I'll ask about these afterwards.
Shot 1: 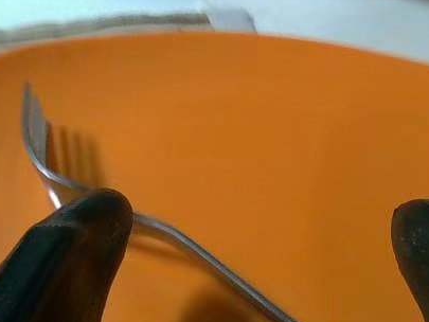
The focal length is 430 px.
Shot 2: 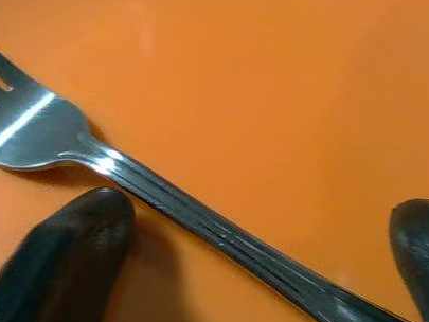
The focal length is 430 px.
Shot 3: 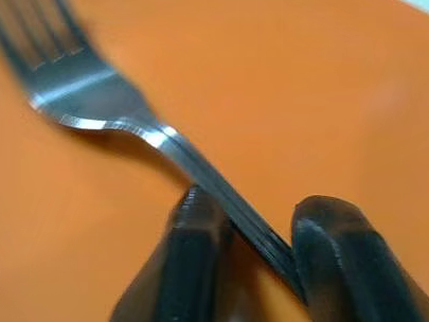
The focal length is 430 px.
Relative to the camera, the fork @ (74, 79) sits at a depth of 0.117 m.
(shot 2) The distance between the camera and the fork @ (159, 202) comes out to 0.102 m.
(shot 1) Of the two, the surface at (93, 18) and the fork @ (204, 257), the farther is the surface at (93, 18).
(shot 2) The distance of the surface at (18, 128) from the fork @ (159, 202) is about 0.042 m.
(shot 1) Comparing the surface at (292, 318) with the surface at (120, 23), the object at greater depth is the surface at (120, 23).
